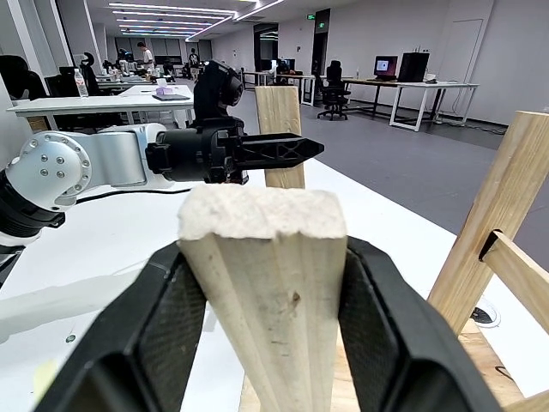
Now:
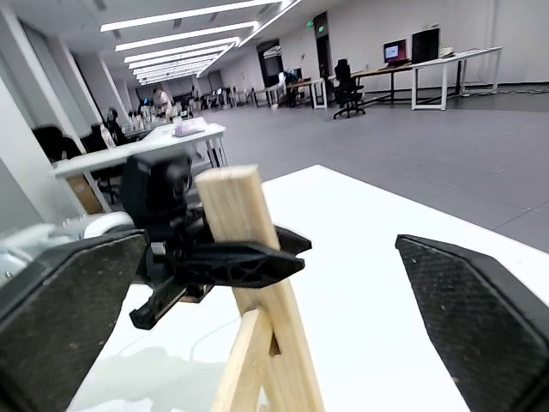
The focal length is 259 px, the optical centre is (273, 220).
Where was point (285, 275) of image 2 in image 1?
moved
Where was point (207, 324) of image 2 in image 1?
hidden
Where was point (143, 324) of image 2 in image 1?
moved
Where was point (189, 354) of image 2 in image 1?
hidden
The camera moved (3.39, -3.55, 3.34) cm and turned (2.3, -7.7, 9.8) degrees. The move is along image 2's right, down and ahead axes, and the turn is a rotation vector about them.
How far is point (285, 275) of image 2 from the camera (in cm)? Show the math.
Match in image 1: it moved, so can't triangulate
Estimated depth ≈ 14.1 cm
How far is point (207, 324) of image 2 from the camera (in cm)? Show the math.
Match in image 1: hidden, so can't triangulate
Estimated depth ≈ 35.6 cm
